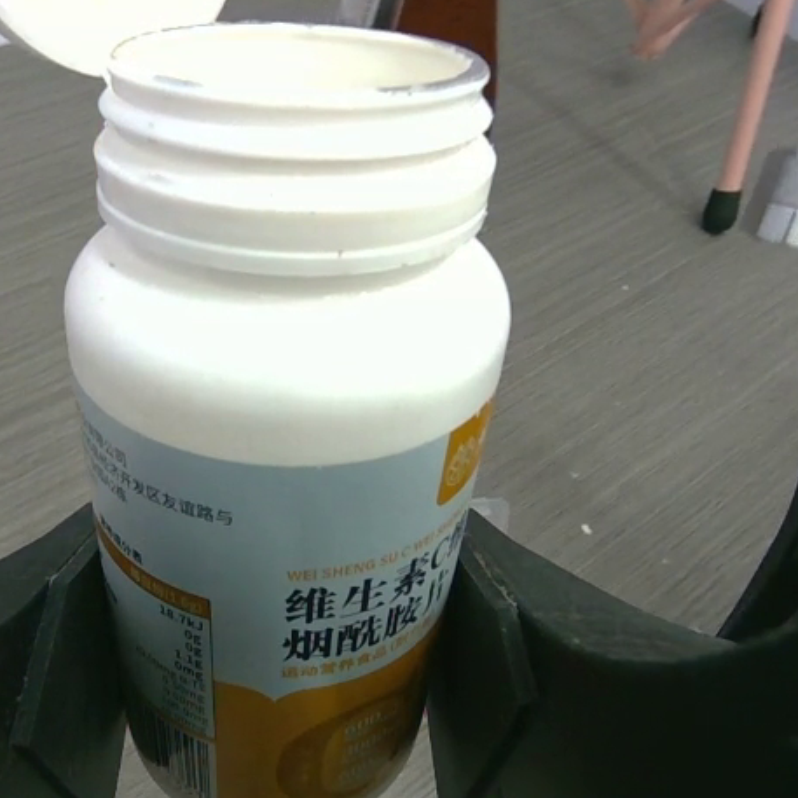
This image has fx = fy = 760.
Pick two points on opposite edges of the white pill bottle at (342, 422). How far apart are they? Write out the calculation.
True size ≈ 4.2 cm
Opposite edges: (84, 422), (488, 422)
Apparent size = 488 - 84 = 404 px
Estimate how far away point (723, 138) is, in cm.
55.3
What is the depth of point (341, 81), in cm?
8.2
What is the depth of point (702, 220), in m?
0.494
